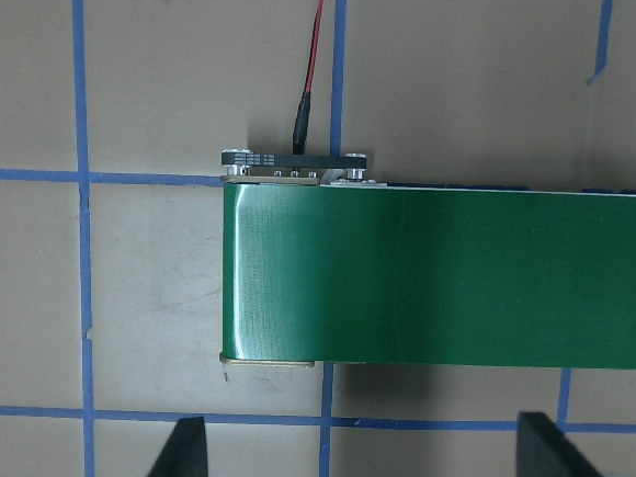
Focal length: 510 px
Please identify which of pixel (x=260, y=228) and pixel (x=79, y=474) is nearest the camera. Reply in plain English. -> Pixel (x=260, y=228), I think.
Give the depth of pixel (x=503, y=127) relative to the camera. Reply in plain English. -> Roughly 484 millimetres from the viewpoint.
How far does the camera sit from pixel (x=228, y=9)? Reply in plain English. -> 468 millimetres.
Pixel (x=501, y=110) is how far from the camera? Reply in plain English. -> Roughly 482 millimetres from the viewpoint.
Report the depth value at pixel (x=234, y=3). Reply in plain English. -> It's about 468 millimetres away.
What's the depth of pixel (x=63, y=182) in this frame? Reply in plain English. -> About 486 millimetres from the camera.
